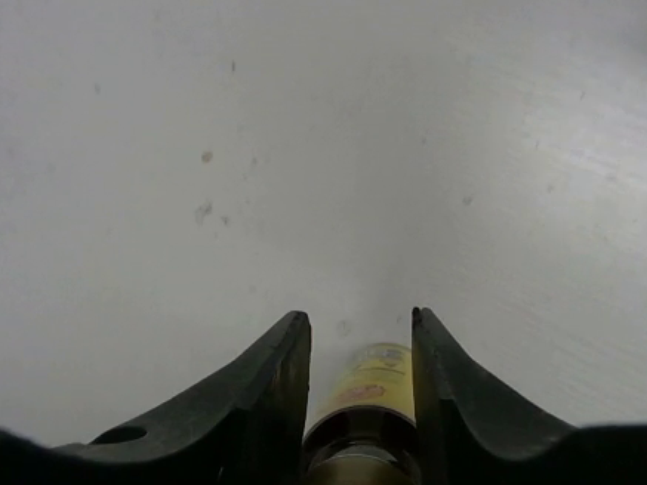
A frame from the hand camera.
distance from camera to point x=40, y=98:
0.308m.
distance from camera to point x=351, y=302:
0.270m.
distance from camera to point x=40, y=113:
0.307m.
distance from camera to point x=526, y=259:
0.256m.
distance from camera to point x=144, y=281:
0.291m.
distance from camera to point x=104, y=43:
0.302m.
